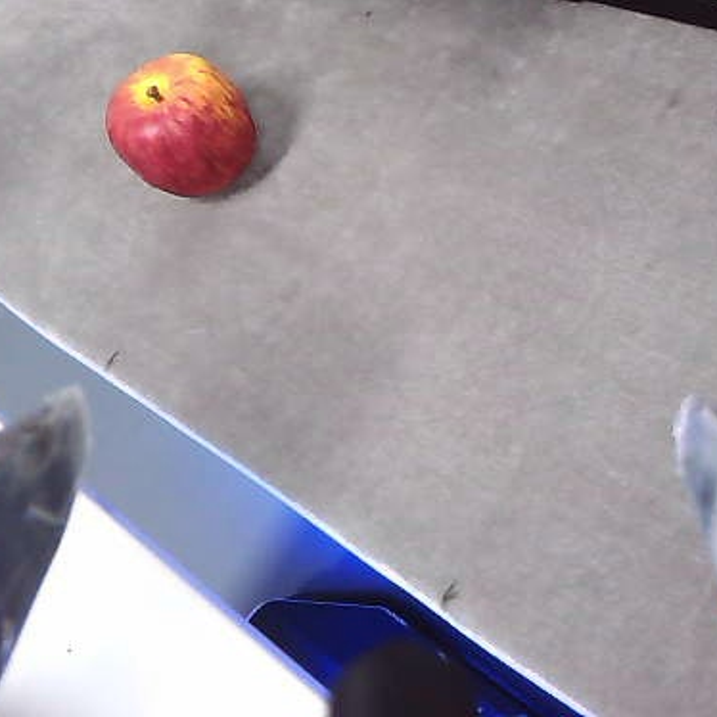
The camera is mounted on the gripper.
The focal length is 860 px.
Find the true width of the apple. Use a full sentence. The apple has a width of 0.076 meters.
